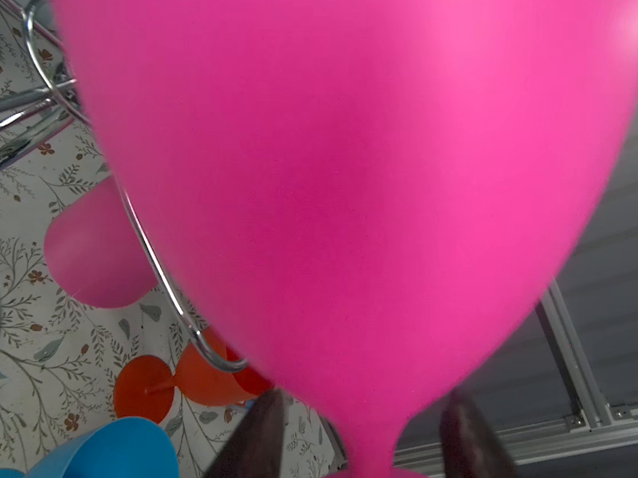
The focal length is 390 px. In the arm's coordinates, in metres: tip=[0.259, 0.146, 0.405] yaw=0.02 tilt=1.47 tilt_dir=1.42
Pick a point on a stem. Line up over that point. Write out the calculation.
Stem: at (371, 470)
Where the gripper would land: (360, 411)
Offset right in the picture ≈ -0.008 m (as if seen from straight overhead; perspective puts the point's pixel right of the landing spot)
Offset up in the picture ≈ -0.015 m
Picture right, in the arm's axes = (cos(yaw), sin(yaw)) = (cos(0.02), sin(0.02)) = (1.000, 0.020)
Picture up, in the arm's axes = (-sin(yaw), cos(yaw)) = (-0.020, 1.000)
Move = offset right · picture right + offset up · picture up = -0.008 · (1.000, 0.020) + (-0.015) · (-0.020, 1.000) = (-0.008, -0.015) m
Target = tip + move = (0.259, 0.146) + (-0.008, -0.015) = (0.251, 0.131) m
Length of the move = √((-0.008)² + (-0.015)²) = 0.017 m
Lined up to begin with (within 0.02 m)? 0.017 < 0.02, so yes
